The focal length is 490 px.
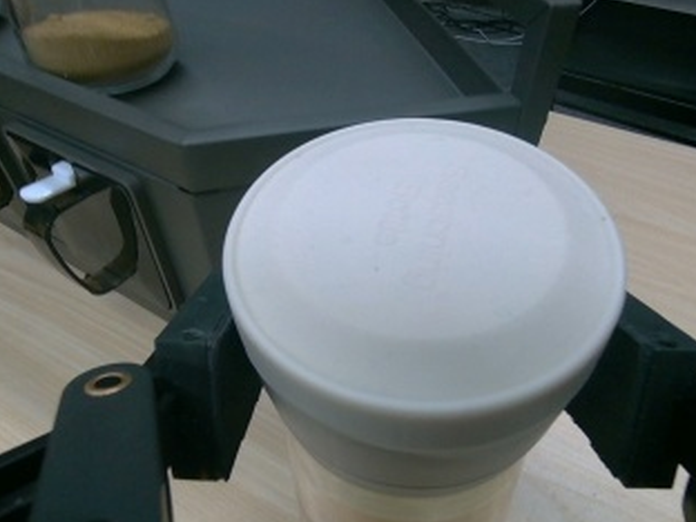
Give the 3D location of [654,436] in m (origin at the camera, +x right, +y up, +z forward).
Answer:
(0.045, -0.026, 0.070)

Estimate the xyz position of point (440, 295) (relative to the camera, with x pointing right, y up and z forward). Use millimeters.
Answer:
(12, -5, 63)

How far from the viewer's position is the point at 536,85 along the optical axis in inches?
6.43

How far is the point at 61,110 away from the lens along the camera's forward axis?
0.558 feet

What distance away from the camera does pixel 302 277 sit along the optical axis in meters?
0.066

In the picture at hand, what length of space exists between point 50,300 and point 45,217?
0.434ft

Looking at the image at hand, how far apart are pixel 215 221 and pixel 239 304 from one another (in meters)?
0.105

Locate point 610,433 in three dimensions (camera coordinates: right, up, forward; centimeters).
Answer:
(4.2, -2.7, 7.6)

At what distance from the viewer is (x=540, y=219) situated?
71 mm

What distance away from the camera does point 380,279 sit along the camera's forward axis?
0.065 metres

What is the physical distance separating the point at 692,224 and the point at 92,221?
357 mm

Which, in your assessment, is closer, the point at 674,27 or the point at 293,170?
the point at 293,170

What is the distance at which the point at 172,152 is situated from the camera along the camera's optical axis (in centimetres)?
14.7

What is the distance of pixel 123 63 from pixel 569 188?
0.186m

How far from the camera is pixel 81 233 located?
21.7 centimetres

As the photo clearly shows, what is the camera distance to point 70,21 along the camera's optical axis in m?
0.182

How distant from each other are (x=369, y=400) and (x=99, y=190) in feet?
0.528

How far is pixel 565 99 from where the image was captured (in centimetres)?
97.7

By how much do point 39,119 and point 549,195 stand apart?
0.187 meters

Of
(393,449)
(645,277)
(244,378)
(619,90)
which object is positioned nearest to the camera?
(393,449)

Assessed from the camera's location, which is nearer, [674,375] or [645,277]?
[674,375]

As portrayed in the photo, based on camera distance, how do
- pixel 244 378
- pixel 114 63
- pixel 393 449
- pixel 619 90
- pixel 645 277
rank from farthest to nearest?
pixel 619 90 > pixel 645 277 > pixel 114 63 > pixel 244 378 > pixel 393 449

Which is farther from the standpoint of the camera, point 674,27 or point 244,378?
point 674,27
